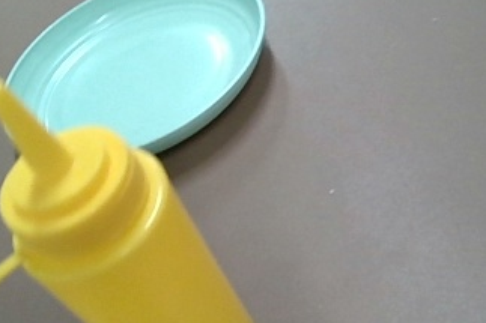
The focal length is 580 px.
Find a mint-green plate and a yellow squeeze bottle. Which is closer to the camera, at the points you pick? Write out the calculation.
Mint-green plate: pixel (146, 60), depth ≈ 43.0 cm
Yellow squeeze bottle: pixel (95, 218), depth ≈ 14.4 cm
Compare the depths: 14.4 < 43.0
Closer to the camera: yellow squeeze bottle
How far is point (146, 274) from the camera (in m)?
0.16
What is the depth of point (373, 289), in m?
0.27
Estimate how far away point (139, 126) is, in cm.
38.4
